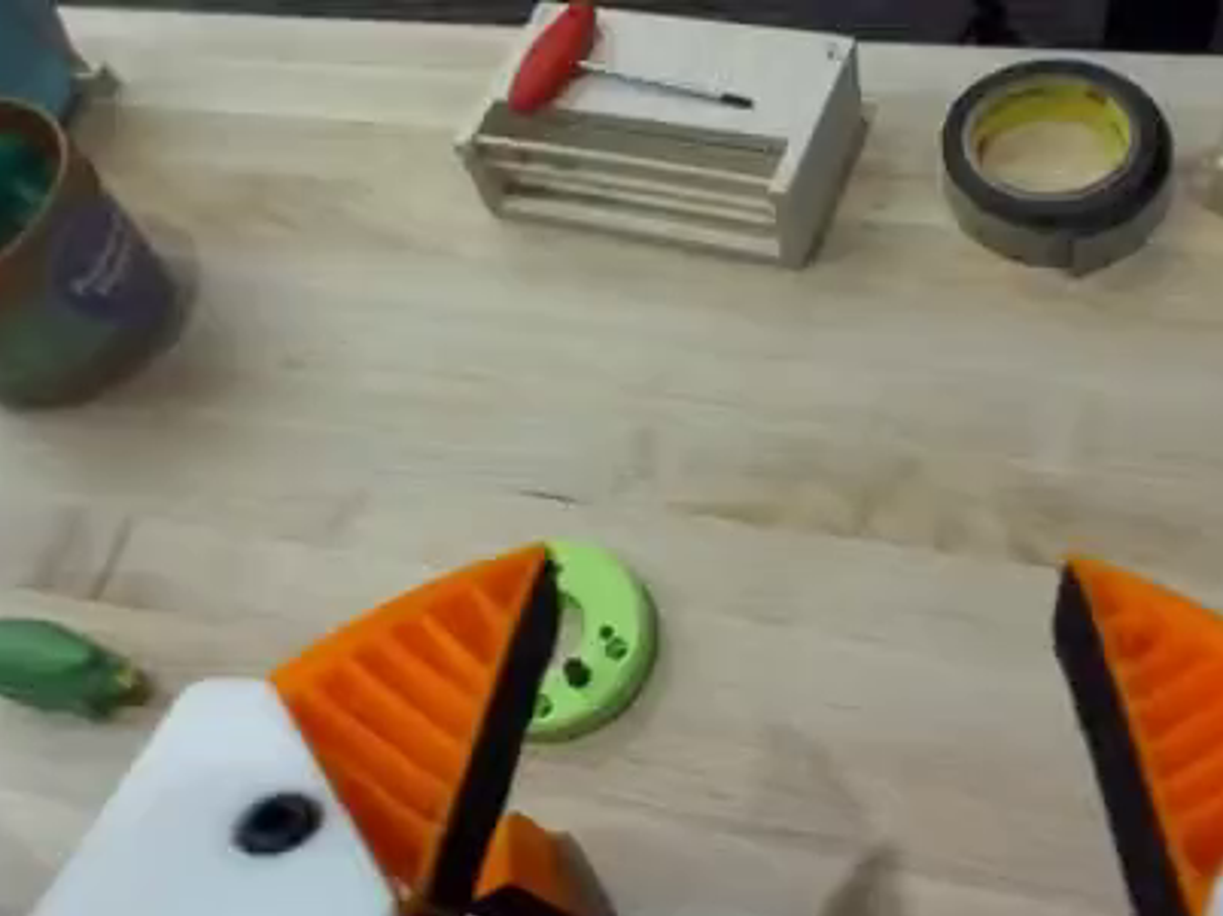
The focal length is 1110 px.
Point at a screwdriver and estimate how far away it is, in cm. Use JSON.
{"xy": [558, 62], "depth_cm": 56.8}
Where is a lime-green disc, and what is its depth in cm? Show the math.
Position in the image: (597, 674)
Opposite edges: (589, 731), (607, 552)
Span in the image = sqrt((607 - 589)^2 + (731 - 552)^2) = 180 px
Actual span: about 7.7 cm
Distance = focal length * actual span / span in the image = 1110 * 7.7 / 180 = 47.5 cm
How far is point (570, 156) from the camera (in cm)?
56.9
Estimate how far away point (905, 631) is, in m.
0.470
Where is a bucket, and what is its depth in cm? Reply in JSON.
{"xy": [44, 324], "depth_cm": 54.7}
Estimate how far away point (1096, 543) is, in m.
0.476
